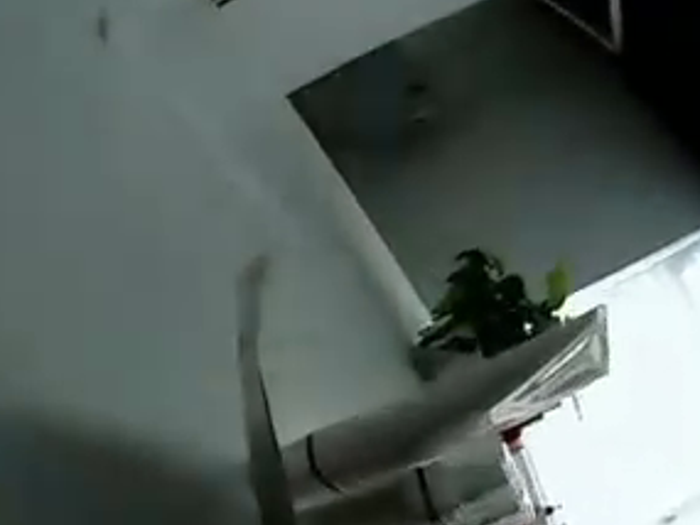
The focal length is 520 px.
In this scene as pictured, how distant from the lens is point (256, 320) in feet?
1.109

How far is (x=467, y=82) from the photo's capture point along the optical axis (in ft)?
11.031

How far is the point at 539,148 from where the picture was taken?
2953 millimetres

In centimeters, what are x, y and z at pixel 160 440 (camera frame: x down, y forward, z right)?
(7.0, 18.7, -7.5)

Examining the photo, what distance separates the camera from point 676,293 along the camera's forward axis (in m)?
2.341

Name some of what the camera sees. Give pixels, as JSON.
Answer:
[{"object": "flat packet", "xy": [261, 442]}]

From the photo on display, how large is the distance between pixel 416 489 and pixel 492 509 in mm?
42

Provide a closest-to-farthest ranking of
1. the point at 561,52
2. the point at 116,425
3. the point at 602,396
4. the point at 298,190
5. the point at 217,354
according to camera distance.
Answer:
the point at 116,425, the point at 217,354, the point at 298,190, the point at 602,396, the point at 561,52

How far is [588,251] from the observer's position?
2584mm

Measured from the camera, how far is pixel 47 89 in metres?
0.227

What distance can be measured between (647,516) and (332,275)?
7.226 ft

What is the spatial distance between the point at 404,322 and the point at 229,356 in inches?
32.36

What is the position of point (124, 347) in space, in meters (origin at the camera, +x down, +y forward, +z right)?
(0.033, 0.195, -0.092)

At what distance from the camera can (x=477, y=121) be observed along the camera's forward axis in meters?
3.178

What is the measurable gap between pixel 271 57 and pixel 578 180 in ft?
6.154

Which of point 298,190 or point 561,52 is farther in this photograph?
point 561,52

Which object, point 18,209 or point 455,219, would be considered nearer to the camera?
point 18,209

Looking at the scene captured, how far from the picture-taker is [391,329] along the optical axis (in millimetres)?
864
